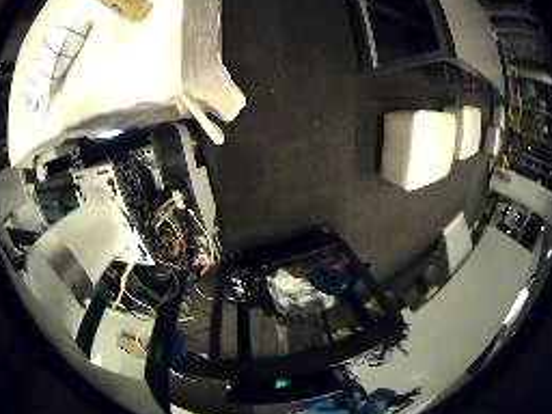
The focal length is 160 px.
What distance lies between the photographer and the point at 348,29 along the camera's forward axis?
566mm

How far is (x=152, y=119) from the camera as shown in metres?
0.441

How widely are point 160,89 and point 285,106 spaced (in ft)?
2.458

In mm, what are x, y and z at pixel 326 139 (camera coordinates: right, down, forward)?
(320, -407, 918)

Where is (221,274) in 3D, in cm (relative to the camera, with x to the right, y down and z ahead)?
(-31.4, 41.3, 94.4)

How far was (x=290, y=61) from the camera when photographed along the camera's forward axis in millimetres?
650

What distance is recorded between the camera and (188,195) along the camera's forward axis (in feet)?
2.067

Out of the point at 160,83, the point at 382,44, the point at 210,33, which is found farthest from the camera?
the point at 382,44

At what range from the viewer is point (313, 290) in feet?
2.863

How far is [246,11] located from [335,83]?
0.700 metres

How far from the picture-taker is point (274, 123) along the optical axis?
0.818 metres

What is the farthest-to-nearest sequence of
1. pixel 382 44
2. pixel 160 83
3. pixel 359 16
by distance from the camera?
pixel 382 44, pixel 359 16, pixel 160 83

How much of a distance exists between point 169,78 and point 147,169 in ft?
1.641

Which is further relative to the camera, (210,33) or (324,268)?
(324,268)

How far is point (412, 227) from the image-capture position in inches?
66.39

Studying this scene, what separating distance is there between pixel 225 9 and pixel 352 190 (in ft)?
4.856

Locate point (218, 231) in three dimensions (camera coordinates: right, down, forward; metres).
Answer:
(-0.354, 0.168, 1.024)

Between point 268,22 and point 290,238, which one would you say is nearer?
point 268,22

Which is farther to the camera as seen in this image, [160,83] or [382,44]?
[382,44]

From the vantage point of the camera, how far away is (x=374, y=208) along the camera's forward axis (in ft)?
4.274

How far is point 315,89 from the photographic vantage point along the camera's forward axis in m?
0.756

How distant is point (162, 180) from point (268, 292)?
857mm

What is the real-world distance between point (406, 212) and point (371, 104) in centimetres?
124.9
